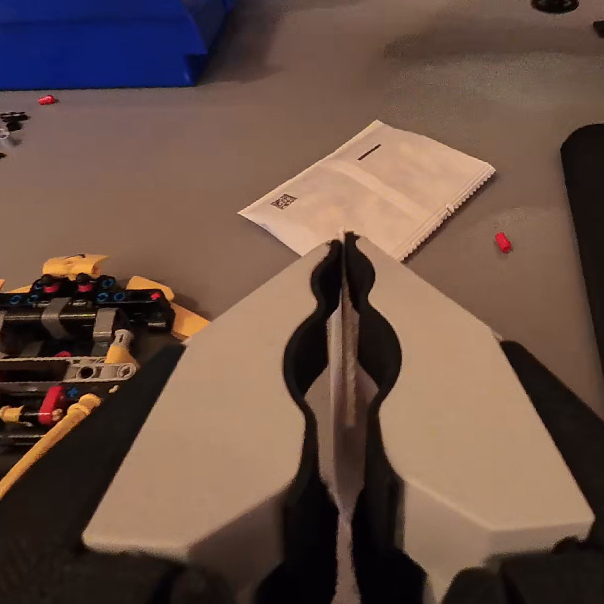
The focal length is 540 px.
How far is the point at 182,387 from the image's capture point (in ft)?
0.291

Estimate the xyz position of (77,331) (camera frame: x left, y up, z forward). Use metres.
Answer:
(0.094, -0.012, 0.242)

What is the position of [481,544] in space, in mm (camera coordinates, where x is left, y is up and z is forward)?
(-22, -29, 63)

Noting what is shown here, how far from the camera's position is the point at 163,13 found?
0.341 metres

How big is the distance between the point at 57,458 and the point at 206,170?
0.889 ft

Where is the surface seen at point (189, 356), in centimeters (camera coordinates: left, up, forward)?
(1.9, -0.9, 9.5)

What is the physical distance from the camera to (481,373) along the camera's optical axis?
8.7 centimetres

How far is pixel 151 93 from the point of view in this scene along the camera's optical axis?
39.2cm

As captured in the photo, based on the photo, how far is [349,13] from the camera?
1.402 ft

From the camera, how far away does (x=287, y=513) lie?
70 mm

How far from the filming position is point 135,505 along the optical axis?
71 millimetres

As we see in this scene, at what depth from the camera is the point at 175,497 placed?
2.81 inches

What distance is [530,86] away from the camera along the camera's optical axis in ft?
1.092
